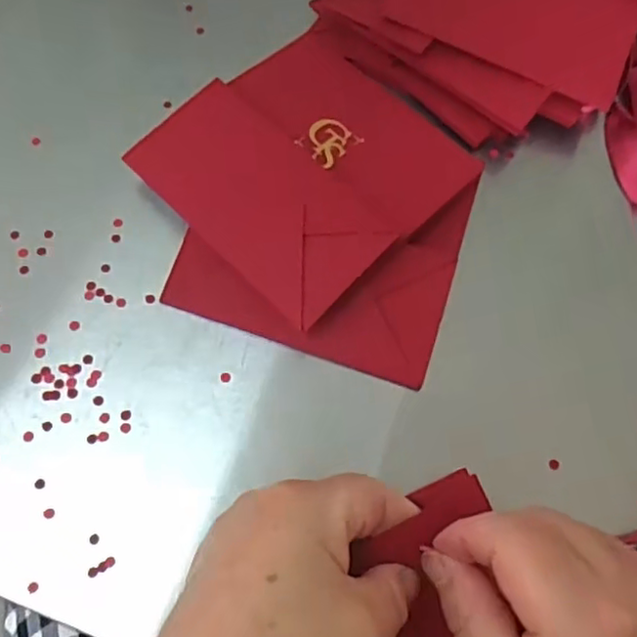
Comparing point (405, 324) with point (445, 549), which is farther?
point (405, 324)

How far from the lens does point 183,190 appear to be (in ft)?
1.071

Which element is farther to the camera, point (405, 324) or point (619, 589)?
point (405, 324)

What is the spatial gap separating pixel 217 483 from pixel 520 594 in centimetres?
15.0

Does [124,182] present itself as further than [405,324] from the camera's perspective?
Yes

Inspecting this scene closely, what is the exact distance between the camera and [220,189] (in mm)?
327

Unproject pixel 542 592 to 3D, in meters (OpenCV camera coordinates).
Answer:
(0.071, 0.087, 0.201)

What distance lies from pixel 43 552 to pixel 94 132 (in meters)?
0.231

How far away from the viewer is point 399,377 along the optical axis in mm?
321

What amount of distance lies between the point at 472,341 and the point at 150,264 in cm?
22.1

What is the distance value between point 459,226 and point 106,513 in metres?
0.231

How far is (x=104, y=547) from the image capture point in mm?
288

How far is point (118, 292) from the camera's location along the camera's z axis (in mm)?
333

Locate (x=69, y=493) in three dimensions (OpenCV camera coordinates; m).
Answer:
(-0.115, 0.081, 0.295)

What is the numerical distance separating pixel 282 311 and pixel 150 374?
0.241ft

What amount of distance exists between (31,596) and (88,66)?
11.71 inches

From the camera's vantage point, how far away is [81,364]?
31.6 cm

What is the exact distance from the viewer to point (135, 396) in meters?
0.313

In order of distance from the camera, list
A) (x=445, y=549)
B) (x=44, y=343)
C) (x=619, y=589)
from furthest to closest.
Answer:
(x=44, y=343) > (x=445, y=549) > (x=619, y=589)

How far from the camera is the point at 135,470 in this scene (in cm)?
30.0

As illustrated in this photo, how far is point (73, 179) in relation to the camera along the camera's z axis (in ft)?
1.169

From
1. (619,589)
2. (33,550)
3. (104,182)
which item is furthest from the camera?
(104,182)

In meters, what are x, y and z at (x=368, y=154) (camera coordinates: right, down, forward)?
(0.028, -0.090, 0.349)
